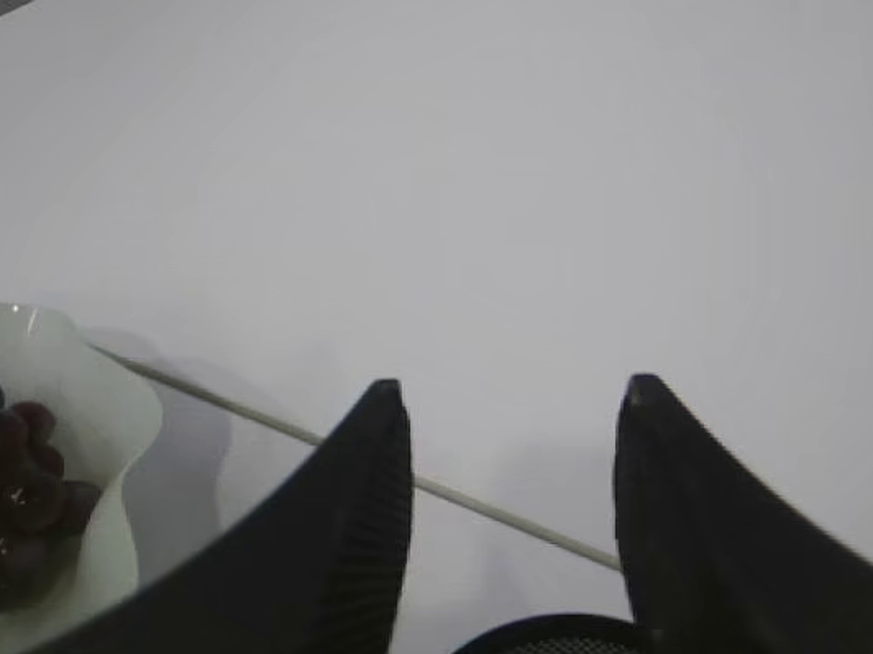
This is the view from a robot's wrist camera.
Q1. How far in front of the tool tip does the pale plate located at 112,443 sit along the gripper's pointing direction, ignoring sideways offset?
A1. ~13.6 cm

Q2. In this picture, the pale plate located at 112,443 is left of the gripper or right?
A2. Left

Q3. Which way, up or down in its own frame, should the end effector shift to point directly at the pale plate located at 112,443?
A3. Down

